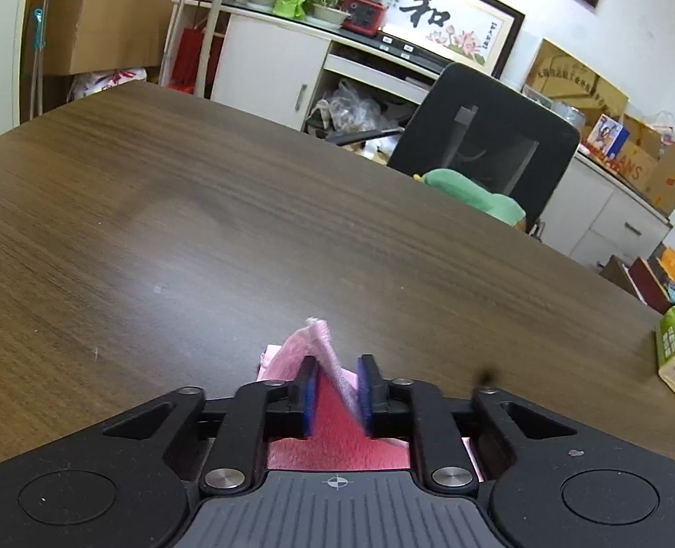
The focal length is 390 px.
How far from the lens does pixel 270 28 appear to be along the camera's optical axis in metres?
1.201

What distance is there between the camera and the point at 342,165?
0.438 meters

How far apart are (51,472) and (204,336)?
16.0cm

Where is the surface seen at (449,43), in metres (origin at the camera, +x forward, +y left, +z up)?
(1.555, -0.531, 1.101)

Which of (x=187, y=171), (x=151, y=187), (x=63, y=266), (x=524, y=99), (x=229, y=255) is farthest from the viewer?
(x=524, y=99)

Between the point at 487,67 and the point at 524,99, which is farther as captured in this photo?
the point at 487,67

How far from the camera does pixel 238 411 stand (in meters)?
0.087

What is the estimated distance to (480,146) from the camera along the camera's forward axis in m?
0.980

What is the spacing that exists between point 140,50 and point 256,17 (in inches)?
19.87

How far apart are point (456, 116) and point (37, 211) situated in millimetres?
1026

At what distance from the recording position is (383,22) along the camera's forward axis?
156.6cm

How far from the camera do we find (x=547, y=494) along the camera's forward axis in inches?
1.93

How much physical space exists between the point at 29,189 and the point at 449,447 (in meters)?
0.339

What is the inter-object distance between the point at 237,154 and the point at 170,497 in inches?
14.59

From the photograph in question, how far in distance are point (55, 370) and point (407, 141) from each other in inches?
41.57

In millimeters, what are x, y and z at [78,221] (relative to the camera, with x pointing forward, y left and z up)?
(234, 189, 39)

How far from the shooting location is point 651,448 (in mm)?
251

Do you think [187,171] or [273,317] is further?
[187,171]

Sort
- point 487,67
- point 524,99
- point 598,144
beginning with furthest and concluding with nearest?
point 487,67, point 598,144, point 524,99

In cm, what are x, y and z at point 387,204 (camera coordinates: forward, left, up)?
(40.2, -5.3, 7.3)

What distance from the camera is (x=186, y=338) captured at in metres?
0.202

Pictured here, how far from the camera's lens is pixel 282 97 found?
135.0 centimetres

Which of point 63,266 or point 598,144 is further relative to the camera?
point 598,144
